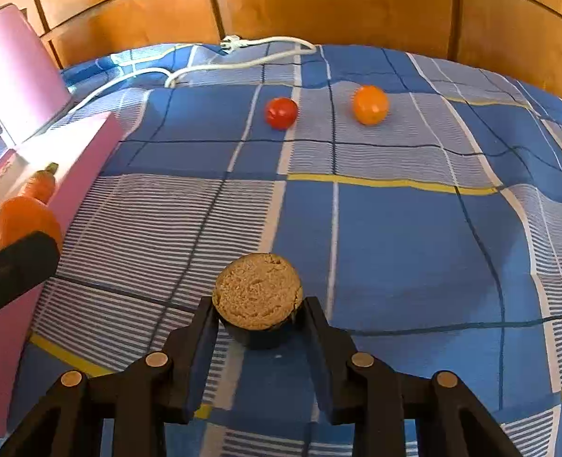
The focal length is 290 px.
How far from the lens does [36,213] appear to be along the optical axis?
85mm

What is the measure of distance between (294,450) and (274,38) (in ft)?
1.459

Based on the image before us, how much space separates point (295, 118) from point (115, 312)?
0.200m

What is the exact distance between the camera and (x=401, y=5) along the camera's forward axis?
0.317 meters

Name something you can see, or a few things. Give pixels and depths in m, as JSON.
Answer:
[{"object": "small orange fruit", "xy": [370, 105], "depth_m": 0.220}, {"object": "red tomato", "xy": [281, 112], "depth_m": 0.227}]

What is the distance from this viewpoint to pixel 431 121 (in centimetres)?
23.4

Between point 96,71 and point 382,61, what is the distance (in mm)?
496

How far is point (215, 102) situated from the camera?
27.1 cm

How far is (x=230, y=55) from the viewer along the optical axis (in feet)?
1.175

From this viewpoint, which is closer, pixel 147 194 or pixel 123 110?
pixel 147 194

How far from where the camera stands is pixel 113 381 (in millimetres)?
66

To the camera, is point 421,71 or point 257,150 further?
point 421,71

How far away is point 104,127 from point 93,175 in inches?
2.01

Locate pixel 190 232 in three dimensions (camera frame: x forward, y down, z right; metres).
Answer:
(0.170, 0.003, -0.055)

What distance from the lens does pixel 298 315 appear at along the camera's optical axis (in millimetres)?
110

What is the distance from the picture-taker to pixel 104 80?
16.42 inches

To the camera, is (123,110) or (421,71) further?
(421,71)

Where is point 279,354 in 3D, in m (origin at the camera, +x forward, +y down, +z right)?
(0.117, 0.054, 0.000)
